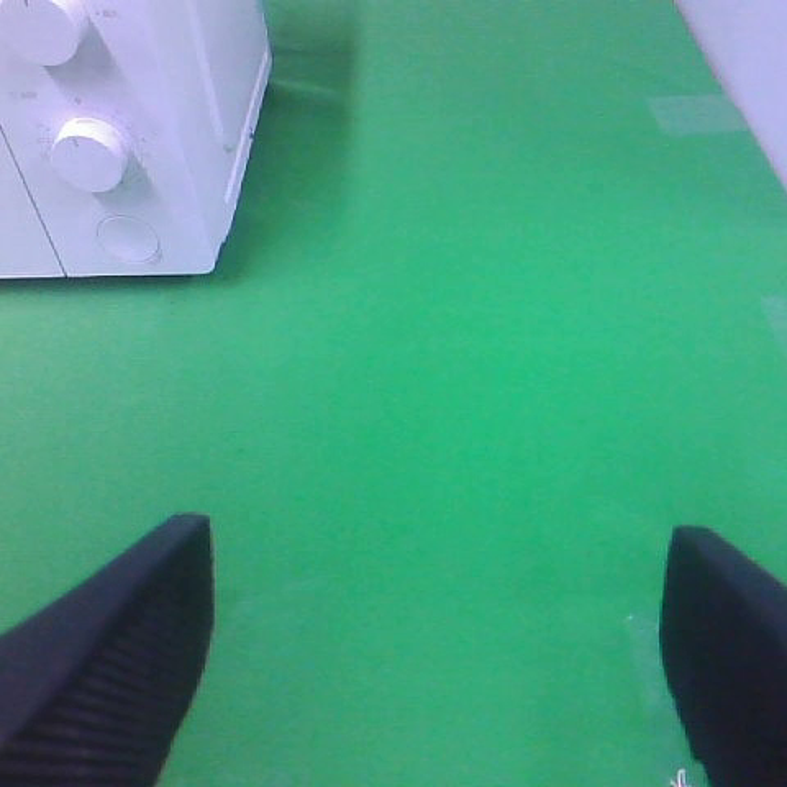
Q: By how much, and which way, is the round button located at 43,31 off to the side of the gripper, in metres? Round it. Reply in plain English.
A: The TCP must translate sideways to align with the round button located at 43,31, by 0.18 metres left.
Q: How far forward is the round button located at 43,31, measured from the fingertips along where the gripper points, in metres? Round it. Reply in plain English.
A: The forward offset of the round button located at 43,31 from the gripper's fingertips along the gripper's pointing direction is 0.32 metres.
